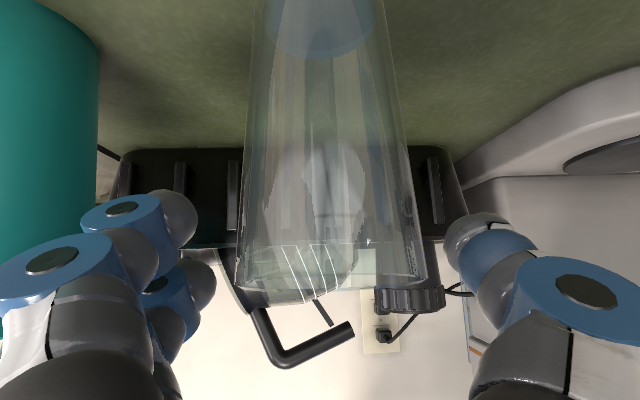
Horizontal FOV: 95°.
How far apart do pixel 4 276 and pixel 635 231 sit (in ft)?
1.574

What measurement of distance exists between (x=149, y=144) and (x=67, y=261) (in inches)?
10.49

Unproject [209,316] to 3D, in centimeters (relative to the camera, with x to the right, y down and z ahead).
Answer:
(-20.8, 21.9, 55.8)

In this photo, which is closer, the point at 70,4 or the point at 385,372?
the point at 70,4

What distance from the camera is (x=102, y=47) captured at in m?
0.162

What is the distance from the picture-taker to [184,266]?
11.2 cm

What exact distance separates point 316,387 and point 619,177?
1.798 feet

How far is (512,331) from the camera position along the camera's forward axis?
0.063m

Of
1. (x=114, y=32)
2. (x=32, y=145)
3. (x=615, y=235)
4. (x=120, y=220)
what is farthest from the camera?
(x=615, y=235)

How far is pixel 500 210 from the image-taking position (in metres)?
0.323

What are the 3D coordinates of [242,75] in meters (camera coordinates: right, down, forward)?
(-0.050, -0.080, 0.191)

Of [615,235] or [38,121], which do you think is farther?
[615,235]

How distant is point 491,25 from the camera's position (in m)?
0.156

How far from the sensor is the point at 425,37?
0.536ft

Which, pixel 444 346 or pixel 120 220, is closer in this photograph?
pixel 120 220

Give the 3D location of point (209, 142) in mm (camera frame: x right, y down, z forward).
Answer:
(-111, -58, 297)

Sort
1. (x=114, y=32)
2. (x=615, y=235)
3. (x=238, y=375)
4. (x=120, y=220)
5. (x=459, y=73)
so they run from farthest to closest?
(x=238, y=375)
(x=615, y=235)
(x=459, y=73)
(x=114, y=32)
(x=120, y=220)

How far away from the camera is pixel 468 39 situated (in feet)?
0.545

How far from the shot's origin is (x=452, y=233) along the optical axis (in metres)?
0.103

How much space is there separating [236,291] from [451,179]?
9.76 inches

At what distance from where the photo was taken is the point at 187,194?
28.5 cm

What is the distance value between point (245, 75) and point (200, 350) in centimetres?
53.2

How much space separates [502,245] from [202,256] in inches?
16.71
